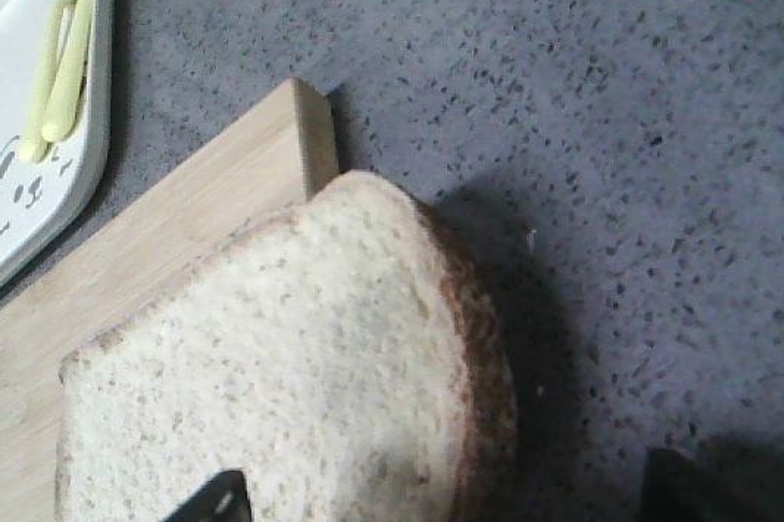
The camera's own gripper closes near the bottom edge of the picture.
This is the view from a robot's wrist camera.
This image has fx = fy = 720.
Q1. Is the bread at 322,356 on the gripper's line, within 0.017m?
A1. no

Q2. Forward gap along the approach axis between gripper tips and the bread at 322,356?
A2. 4.3cm

